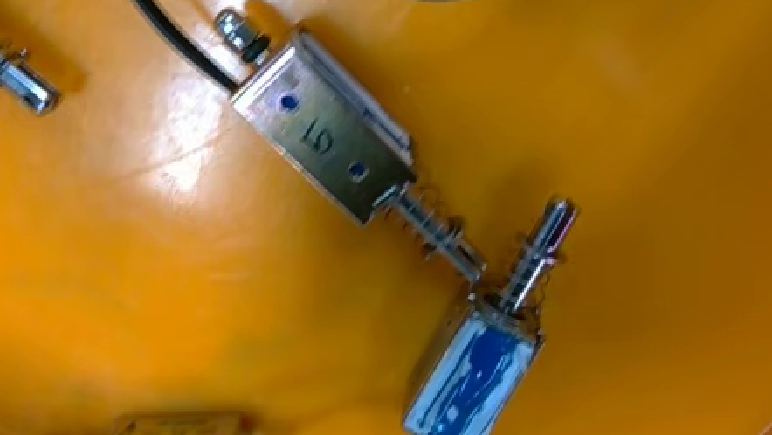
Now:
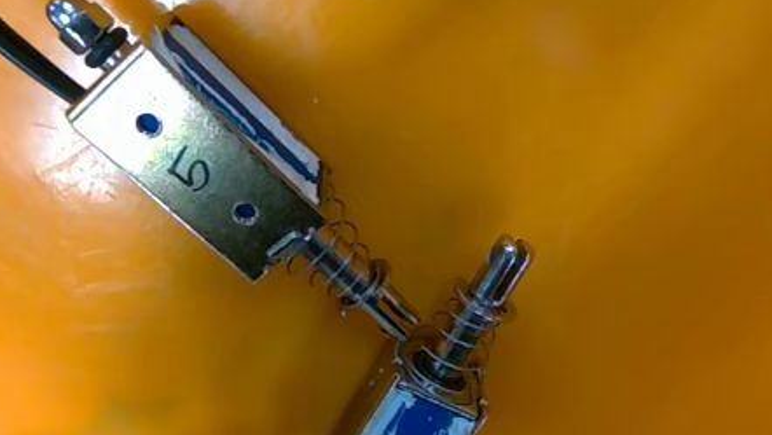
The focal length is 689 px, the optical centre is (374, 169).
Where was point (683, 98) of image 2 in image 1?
[698, 83]
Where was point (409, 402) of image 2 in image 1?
[481, 330]
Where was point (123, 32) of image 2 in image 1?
[267, 38]
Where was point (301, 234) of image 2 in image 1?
[398, 189]
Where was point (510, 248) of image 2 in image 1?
[561, 205]
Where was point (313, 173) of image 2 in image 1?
[406, 144]
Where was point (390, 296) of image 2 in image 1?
[464, 245]
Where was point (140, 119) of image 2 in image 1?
[283, 100]
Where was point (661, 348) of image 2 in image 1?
[690, 295]
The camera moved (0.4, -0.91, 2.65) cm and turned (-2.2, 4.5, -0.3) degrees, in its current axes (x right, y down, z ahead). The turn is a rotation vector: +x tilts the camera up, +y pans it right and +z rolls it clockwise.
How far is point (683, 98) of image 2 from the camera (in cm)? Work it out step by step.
In image 1: (698, 83)
Lens distortion: small
Corrected for the turn = (698, 83) rotated by (2.2, -4.5, 0.3) degrees = (636, 61)
Parallax in x = 636 - 683 = -47 px
Pixels from centre = 636 - 374 = 262 px
Depth = (focal length * move right - pixels from centre * move ahead) / parallax = (689 * 0.4 - 262 * 2.65) / (-47) = (275.6 - 694.3) / (-47) = -418.7 / (-47) = 8.9 cm
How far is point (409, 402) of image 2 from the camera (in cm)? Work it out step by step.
In image 1: (481, 330)
Lens distortion: small
Corrected for the turn = (481, 330) rotated by (2.2, -4.5, 0.3) degrees = (425, 301)
Parallax in y = 301 - 402 = -101 px
Pixels from centre = 301 - 169 = 132 px
Depth = (focal length * move down - pixels from centre * move ahead) / parallax = (689 * (-0.91) - 132 * 2.65) / (-101) = (-626.99 - 349.8) / (-101) = -976.79 / (-101) = 9.7 cm
